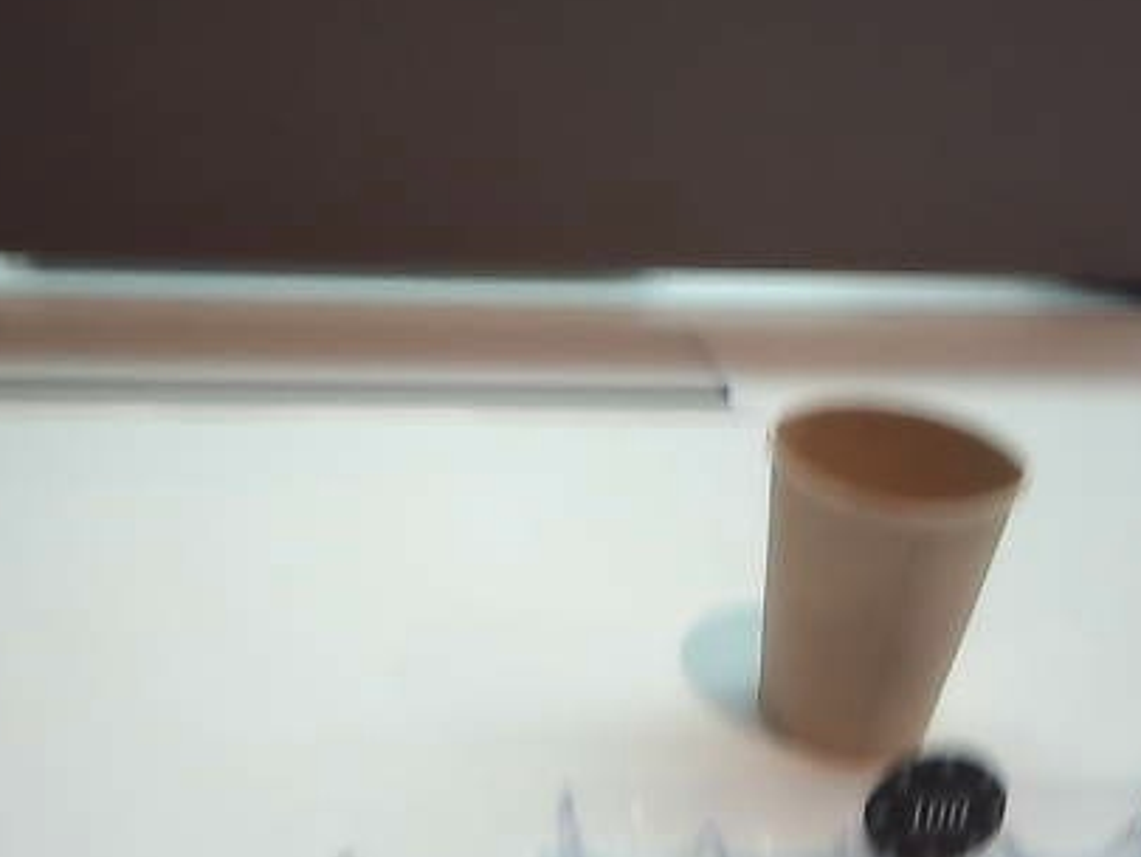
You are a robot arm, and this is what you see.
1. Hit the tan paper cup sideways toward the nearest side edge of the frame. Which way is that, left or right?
right
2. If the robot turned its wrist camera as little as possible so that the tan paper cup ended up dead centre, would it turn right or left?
right
